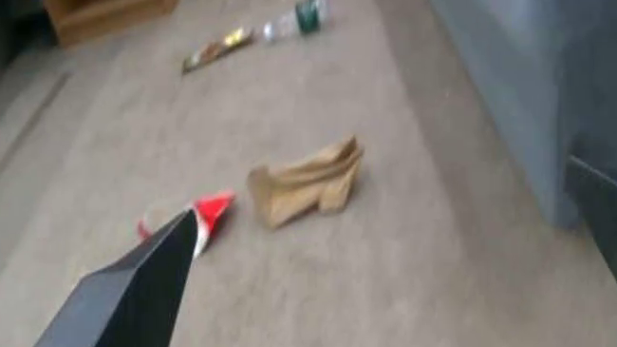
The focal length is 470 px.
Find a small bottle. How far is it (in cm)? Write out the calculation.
Position in the image: (310, 15)
Edges: (264, 38), (328, 6)
Apparent span = sqrt((328 - 264)^2 + (38 - 6)^2) = 72 px
Actual span: about 17.8 cm
Depth = focal length * actual span / apparent span = 470 * 17.8 / 72 = 116.2 cm
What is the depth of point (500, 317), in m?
0.556
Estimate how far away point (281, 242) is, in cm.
71.7
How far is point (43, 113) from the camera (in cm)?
124.9
